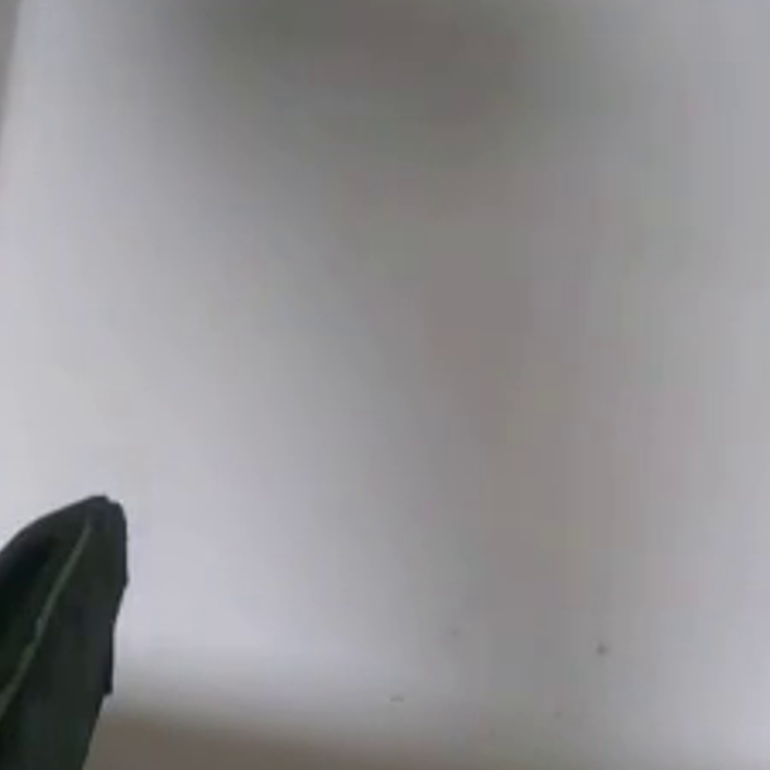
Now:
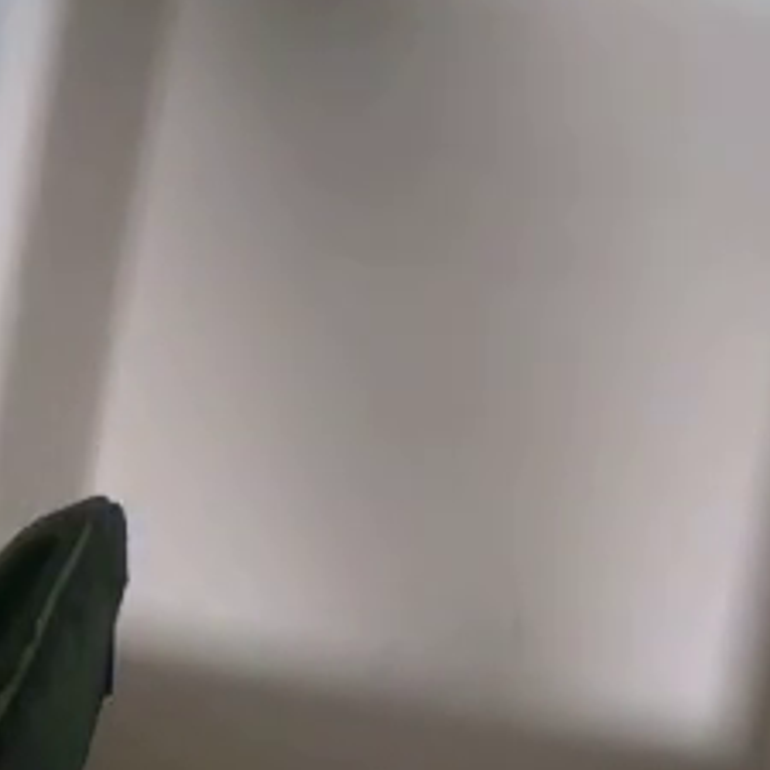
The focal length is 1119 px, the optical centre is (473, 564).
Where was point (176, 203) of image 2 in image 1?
[87, 6]
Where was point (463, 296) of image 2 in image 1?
[527, 159]
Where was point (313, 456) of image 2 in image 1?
[298, 401]
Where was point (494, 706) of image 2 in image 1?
out of view
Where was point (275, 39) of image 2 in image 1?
out of view
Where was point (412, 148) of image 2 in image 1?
out of view
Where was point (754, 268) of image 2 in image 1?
out of view
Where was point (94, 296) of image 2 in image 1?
out of view
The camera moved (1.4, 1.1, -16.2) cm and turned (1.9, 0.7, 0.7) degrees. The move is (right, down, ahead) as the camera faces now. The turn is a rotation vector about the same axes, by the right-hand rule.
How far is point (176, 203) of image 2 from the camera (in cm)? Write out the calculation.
Match in image 1: (87, 6)
Lens distortion: small
Without the rotation = (87, 6) rotated by (-1.9, -0.7, -0.7) degrees = (71, 54)
Disparity in y = 54 - 203 = -149 px
Pixels from centre = 54 - 564 = -510 px
Depth = (focal length × move down - pixels from centre × move ahead) / disparity = (1119 × 1.1 - (-510) × (-16.2)) / (-149) = (1230.9 - 8262) / (-149) = -7031.1 / (-149) = 47.2 cm
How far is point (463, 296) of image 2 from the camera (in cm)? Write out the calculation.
Match in image 1: (527, 159)
Lens distortion: small
Without the rotation = (527, 159) rotated by (-1.9, -0.7, -0.7) degrees = (508, 200)
Disparity in y = 200 - 296 = -96 px
Pixels from centre = 200 - 564 = -364 px
Depth = (focal length × move down - pixels from centre × move ahead) / disparity = (1119 × 1.1 - (-364) × (-16.2)) / (-96) = (1230.9 - 5896.8) / (-96) = -4665.9 / (-96) = 48.6 cm
